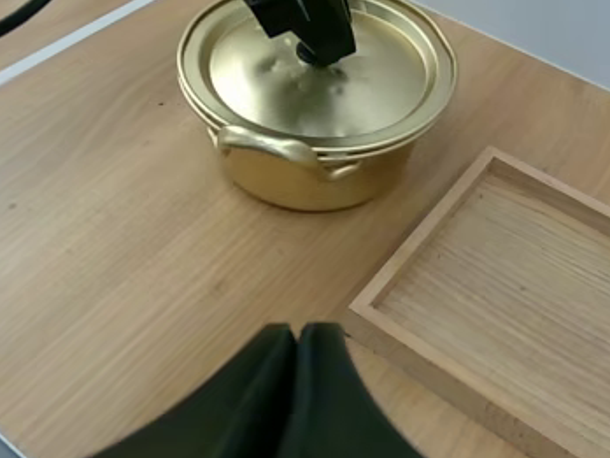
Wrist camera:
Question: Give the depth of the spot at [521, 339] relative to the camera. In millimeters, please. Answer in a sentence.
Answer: The distance from the camera to the spot at [521, 339] comes out to 361mm.

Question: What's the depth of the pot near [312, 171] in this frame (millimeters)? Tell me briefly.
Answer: The depth of the pot near [312, 171] is 359mm.

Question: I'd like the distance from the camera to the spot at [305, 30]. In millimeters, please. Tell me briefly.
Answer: The scene depth at the spot at [305, 30] is 363mm.

